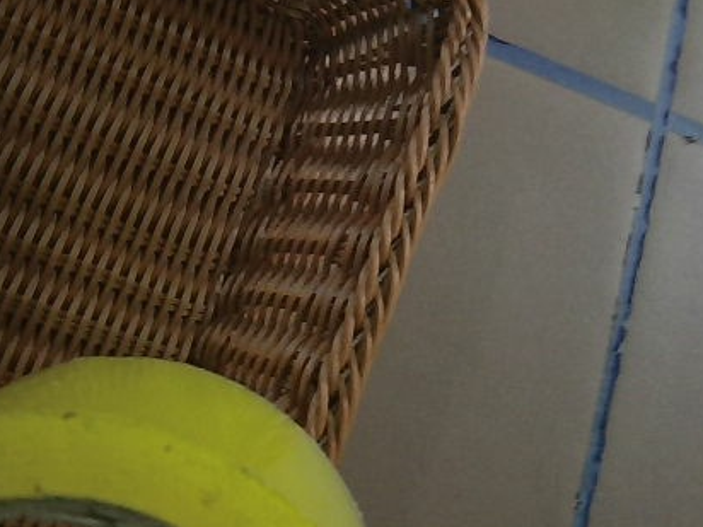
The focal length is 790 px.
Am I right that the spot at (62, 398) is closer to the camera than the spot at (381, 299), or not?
Yes
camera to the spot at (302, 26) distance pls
Its depth is about 30.6 centimetres.
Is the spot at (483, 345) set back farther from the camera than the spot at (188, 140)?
Yes
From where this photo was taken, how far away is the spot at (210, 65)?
About 29.2 centimetres from the camera.
